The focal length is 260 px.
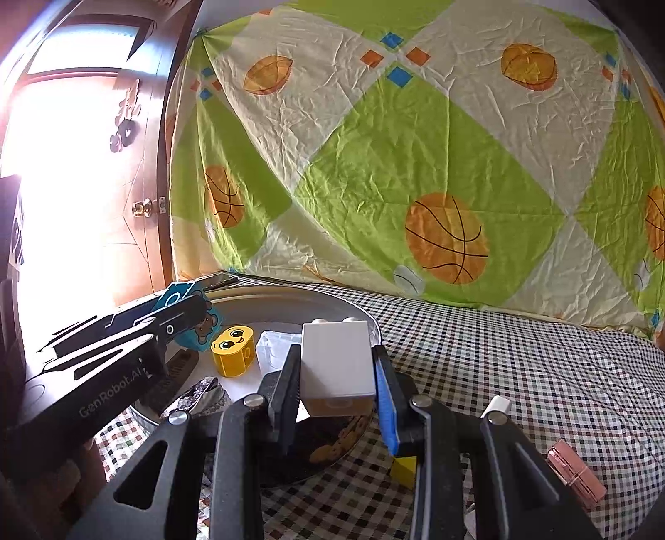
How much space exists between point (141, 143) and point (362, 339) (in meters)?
1.029

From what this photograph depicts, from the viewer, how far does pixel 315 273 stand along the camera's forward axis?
56.3 centimetres

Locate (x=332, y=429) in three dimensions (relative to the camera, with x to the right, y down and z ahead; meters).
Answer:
(-0.002, 0.093, 0.147)

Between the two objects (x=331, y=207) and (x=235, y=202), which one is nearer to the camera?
(x=331, y=207)

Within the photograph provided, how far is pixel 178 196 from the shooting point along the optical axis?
61.2 centimetres

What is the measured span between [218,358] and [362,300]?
303 millimetres

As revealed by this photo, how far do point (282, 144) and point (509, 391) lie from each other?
0.579 metres

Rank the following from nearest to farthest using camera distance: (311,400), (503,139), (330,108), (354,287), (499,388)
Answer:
(311,400) < (499,388) < (503,139) < (330,108) < (354,287)

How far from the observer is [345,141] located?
422 millimetres

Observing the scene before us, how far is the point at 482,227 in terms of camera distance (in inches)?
14.96

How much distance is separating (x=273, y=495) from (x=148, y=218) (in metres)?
0.893

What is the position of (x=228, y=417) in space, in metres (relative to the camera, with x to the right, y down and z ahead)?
(-0.032, 0.039, 0.064)

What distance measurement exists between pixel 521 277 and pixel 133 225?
1.194m

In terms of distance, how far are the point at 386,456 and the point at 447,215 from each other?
14.84 inches

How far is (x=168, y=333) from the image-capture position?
0.373 feet

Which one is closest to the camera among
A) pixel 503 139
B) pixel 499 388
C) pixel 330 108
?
pixel 499 388

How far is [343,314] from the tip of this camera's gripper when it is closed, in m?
0.187

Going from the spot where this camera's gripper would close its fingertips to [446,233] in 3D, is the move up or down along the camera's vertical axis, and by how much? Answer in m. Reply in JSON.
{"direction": "up", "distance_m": 0.128}

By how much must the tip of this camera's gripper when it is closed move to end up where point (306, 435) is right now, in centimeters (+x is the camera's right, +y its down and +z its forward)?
(-1.8, 5.2, 0.4)

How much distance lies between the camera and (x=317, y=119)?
42.7cm

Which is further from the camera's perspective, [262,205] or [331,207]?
[262,205]

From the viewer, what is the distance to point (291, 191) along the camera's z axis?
51.6 centimetres

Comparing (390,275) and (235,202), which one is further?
(235,202)

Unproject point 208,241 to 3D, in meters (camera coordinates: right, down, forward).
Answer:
(-0.361, -0.125, 0.654)

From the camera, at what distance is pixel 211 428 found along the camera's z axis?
65 mm

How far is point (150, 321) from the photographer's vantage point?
102 millimetres

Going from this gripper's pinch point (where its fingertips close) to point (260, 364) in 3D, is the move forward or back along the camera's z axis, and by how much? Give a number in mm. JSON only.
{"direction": "forward", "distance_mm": 111}
